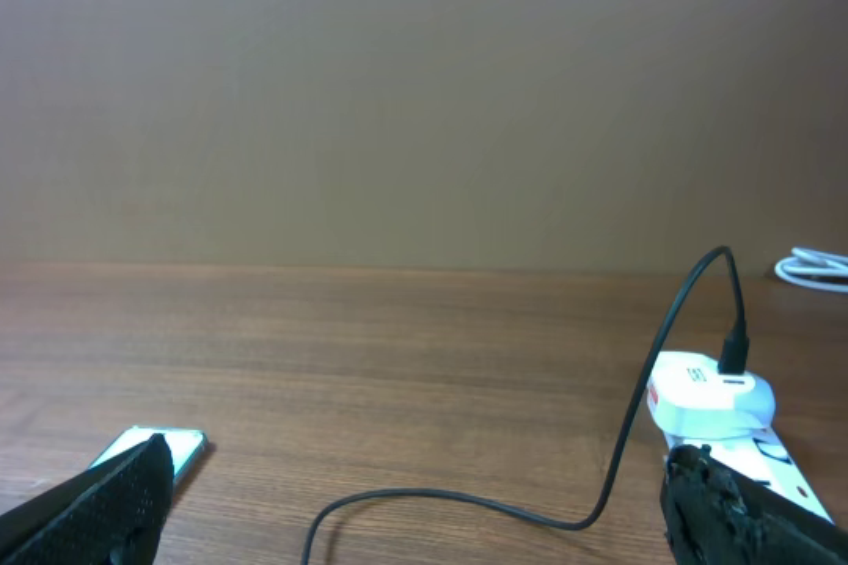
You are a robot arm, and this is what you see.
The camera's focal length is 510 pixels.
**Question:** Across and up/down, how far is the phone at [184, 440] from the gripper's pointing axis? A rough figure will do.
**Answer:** 17 cm left, 19 cm down

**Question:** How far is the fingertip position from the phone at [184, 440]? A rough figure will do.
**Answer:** 33 cm

